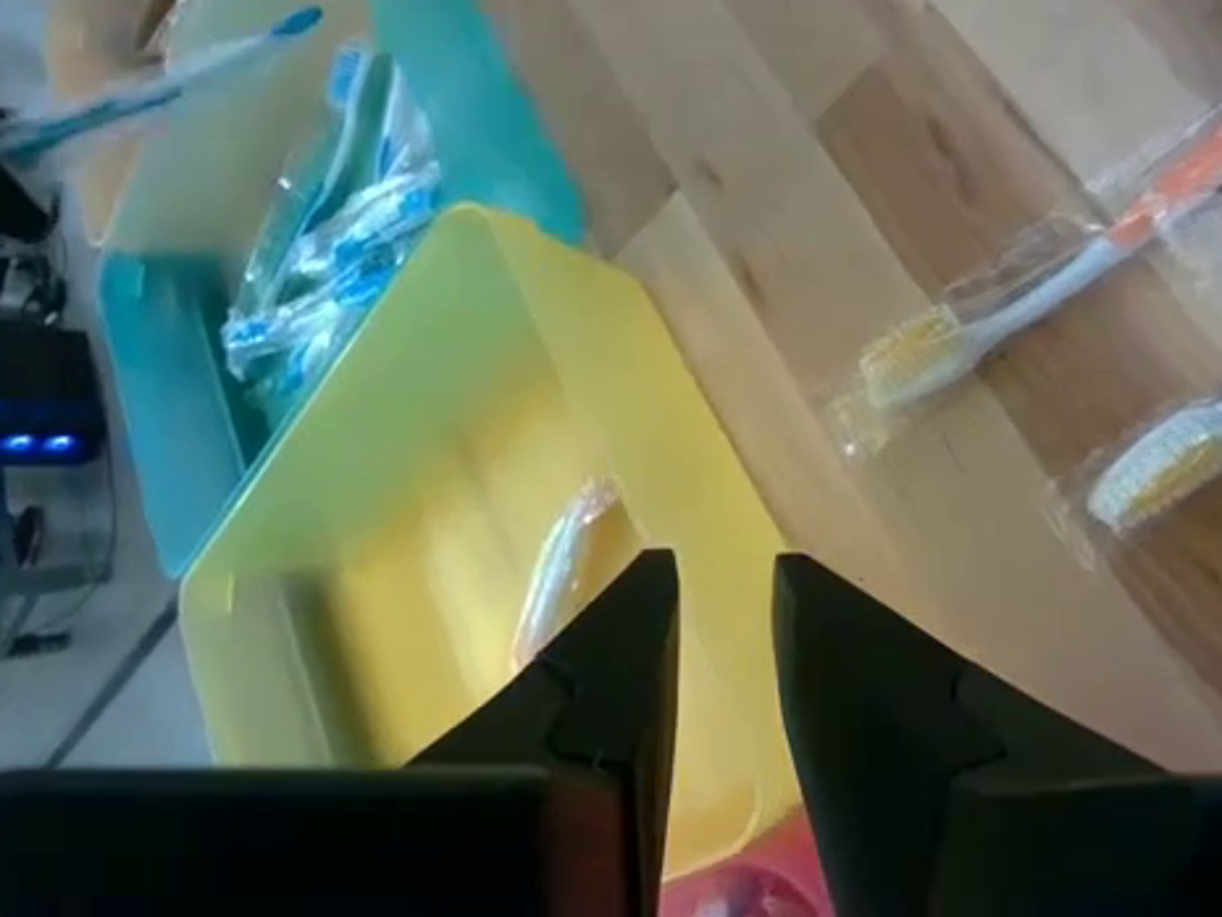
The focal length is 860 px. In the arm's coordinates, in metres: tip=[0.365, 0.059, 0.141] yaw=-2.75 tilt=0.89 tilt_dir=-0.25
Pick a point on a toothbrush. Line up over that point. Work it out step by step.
Toothbrush: at (1189, 447)
Spot straight below the gripper: (1081, 583)
Gap right in the image ≈ 0.025 m
Gap up in the image ≈ 0.030 m
Image right, in the arm's axes = (cos(yaw), sin(yaw)) = (cos(-2.75), sin(-2.75)) = (-0.924, -0.382)
Image up, in the arm's axes = (-sin(yaw), cos(yaw)) = (0.382, -0.924)
Move = gap right * image right + gap up * image up = 0.025 * (-0.924, -0.382) + 0.030 * (0.382, -0.924) = (-0.012, -0.037) m
New position = tip + move = (0.365, 0.059) + (-0.012, -0.037) = (0.353, 0.022) m
Length of the move = sqrt((-0.012)^2 + (-0.037)^2) = 0.039 m
Lined up already (within 0.02 m)? 0.039 >= 0.02, so no
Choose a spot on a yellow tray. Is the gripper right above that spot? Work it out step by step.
Yellow tray: at (505, 390)
Spot straight below the gripper: (1081, 583)
Gap right in the image ≈ -0.194 m
Gap up in the image ≈ 0.073 m
Image right, in the arm's axes = (cos(yaw), sin(yaw)) = (cos(-2.75), sin(-2.75)) = (-0.924, -0.382)
Image up, in the arm's axes = (-sin(yaw), cos(yaw)) = (0.382, -0.924)
Move = gap right * image right + gap up * image up = -0.194 * (-0.924, -0.382) + 0.073 * (0.382, -0.924) = (0.207, 0.007) m
New position = tip + move = (0.365, 0.059) + (0.207, 0.007) = (0.572, 0.066) m
Length of the move = sqrt(0.207^2 + 0.007^2) = 0.207 m
Lined up (within 0.02 m)? 0.207 >= 0.02, so no
